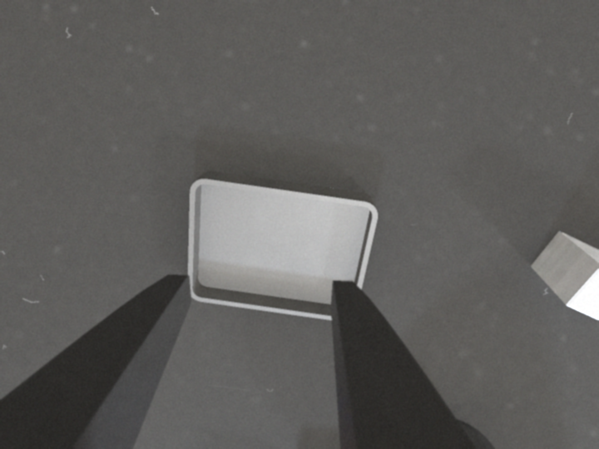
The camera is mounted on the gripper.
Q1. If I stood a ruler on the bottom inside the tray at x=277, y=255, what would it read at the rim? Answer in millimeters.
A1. 10

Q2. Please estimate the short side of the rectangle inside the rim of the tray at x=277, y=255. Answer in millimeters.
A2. 58

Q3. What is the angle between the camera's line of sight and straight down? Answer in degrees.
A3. 24

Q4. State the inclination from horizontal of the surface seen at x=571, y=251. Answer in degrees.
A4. 90

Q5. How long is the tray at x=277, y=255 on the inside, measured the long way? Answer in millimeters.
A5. 76

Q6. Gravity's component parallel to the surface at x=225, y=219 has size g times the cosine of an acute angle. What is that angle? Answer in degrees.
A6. 90

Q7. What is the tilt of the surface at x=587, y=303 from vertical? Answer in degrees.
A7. 90

